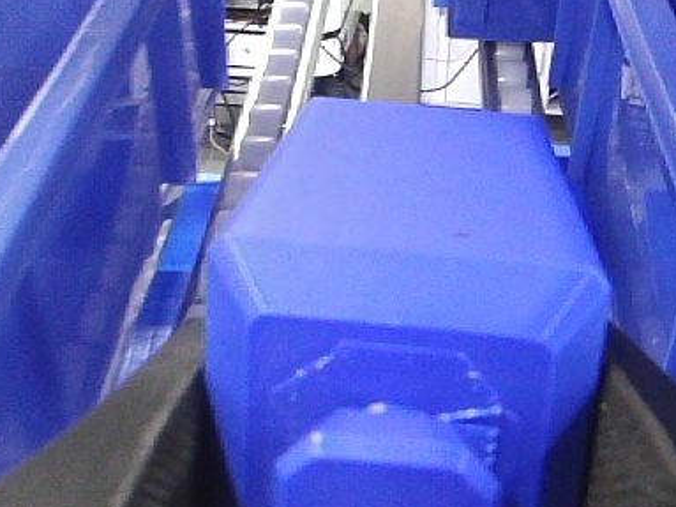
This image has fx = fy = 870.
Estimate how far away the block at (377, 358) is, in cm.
9.8
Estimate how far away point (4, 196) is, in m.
0.263
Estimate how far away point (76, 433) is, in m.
0.087
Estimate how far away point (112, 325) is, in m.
0.399
